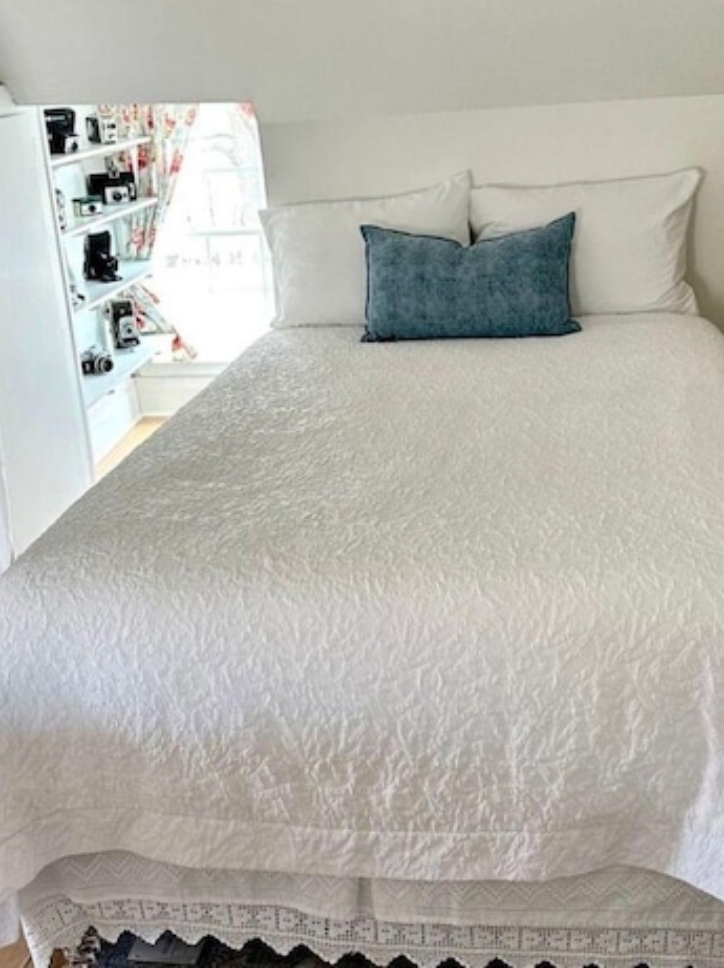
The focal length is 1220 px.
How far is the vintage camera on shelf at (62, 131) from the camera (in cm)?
392.2
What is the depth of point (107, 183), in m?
4.418
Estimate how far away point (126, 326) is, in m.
4.555
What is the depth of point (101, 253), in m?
4.293
